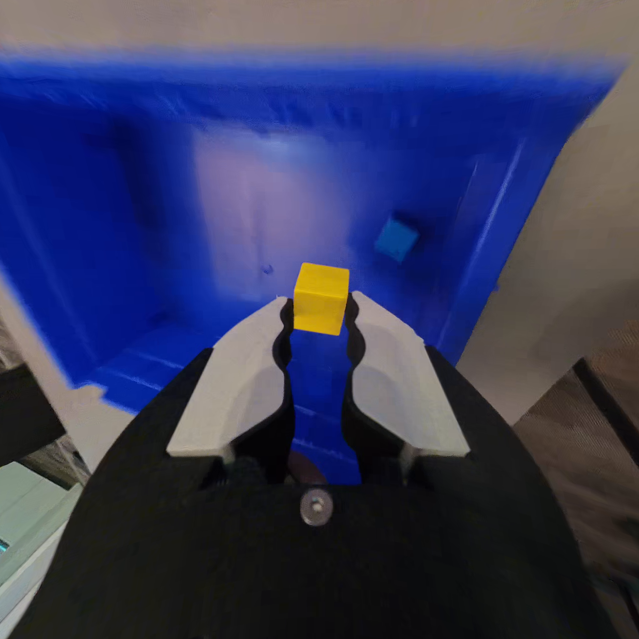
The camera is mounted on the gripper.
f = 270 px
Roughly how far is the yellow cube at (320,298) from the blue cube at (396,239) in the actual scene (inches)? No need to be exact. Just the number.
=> 3
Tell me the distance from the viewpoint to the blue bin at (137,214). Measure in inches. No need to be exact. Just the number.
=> 10
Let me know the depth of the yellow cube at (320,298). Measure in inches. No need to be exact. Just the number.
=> 5
